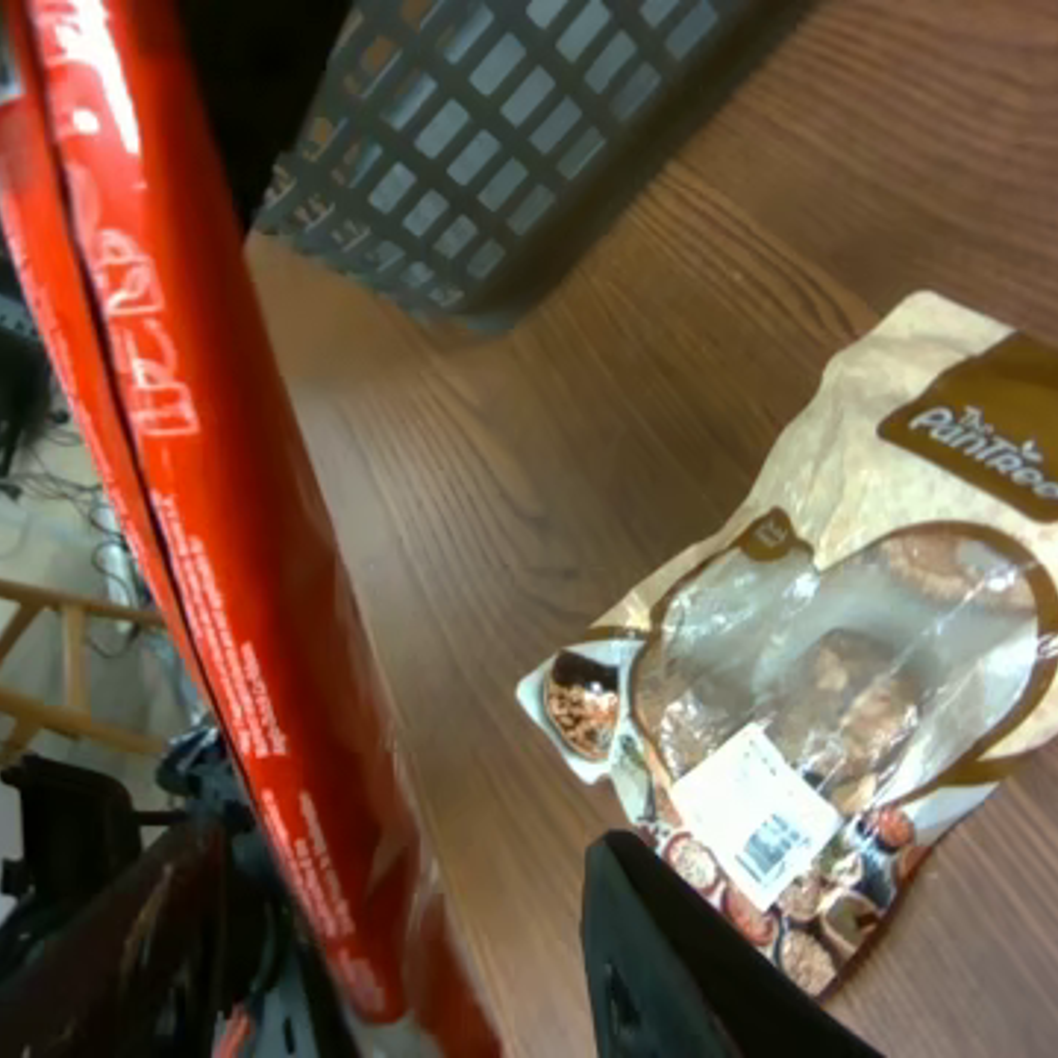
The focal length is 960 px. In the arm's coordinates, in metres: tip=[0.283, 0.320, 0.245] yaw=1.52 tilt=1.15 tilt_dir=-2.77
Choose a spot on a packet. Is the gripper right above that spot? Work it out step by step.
Packet: pixel (1018, 509)
Going straight down, the gripper lands at: (1044, 1025)
Error right in the image ≈ 0.039 m, ignoring height (the point only appears left of the landing spot because of the viewpoint)
Error up in the image ≈ 0.134 m
Image right, in the arm's axes = (cos(yaw), sin(yaw)) = (cos(1.52), sin(1.52)) = (0.051, 0.999)
Image up, in the arm's axes = (-sin(yaw), cos(yaw)) = (-0.999, 0.051)
Move = error right * image right + error up * image up = 0.039 * (0.051, 0.999) + 0.134 * (-0.999, 0.051) = (-0.132, 0.046) m
Goal = tip + move = (0.283, 0.320) + (-0.132, 0.046) = (0.151, 0.366) m
Length of the move = sqrt((-0.132)^2 + 0.046^2) = 0.140 m
Lined up (within 0.02 m)? 0.140 >= 0.02, so no
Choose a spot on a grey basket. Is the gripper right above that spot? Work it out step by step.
Grey basket: pixel (509, 107)
Going straight down, the gripper lands at: (1044, 1025)
Error right in the image ≈ -0.085 m
Error up in the image ≈ 0.370 m
Image right, in the arm's axes = (cos(yaw), sin(yaw)) = (cos(1.52), sin(1.52)) = (0.051, 0.999)
Image up, in the arm's axes = (-sin(yaw), cos(yaw)) = (-0.999, 0.051)
Move = error right * image right + error up * image up = -0.085 * (0.051, 0.999) + 0.370 * (-0.999, 0.051) = (-0.374, -0.066) m
Goal = tip + move = (0.283, 0.320) + (-0.374, -0.066) = (-0.091, 0.254) m
Length of the move = sqrt((-0.374)^2 + (-0.066)^2) = 0.380 m
Lined up (within 0.02 m)? 0.380 >= 0.02, so no
